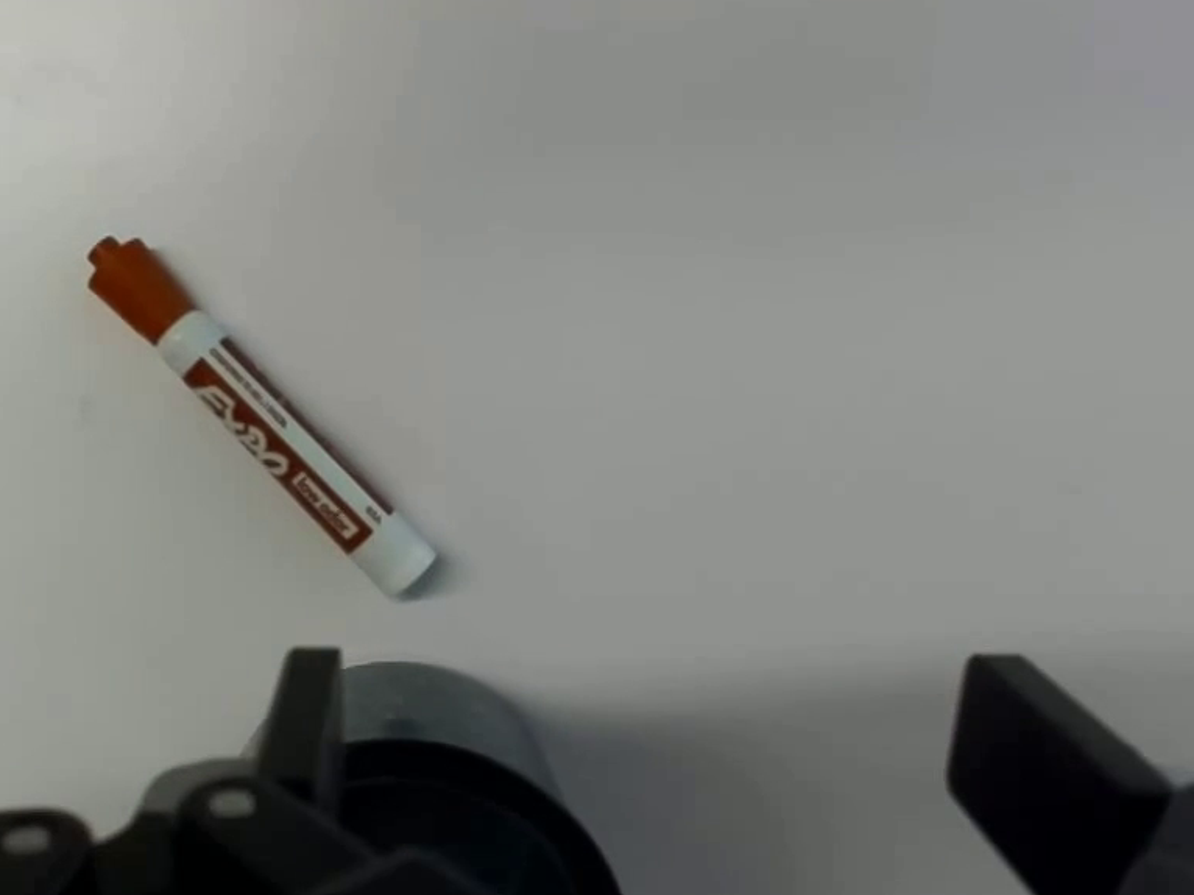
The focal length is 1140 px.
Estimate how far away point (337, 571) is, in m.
0.32
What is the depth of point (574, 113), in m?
0.30
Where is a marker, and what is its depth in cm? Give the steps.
Pixel: (133, 281)
Endpoints: (96, 245), (417, 577)
Size in the image = √((417 − 96)² + (577 − 245)²) = 462 px
Physical size ≈ 12.2 cm
Distance from the camera = focal length × physical size / size in the image = 1140 × 12.2 / 462 = 30.1 cm
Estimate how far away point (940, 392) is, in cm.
32.2
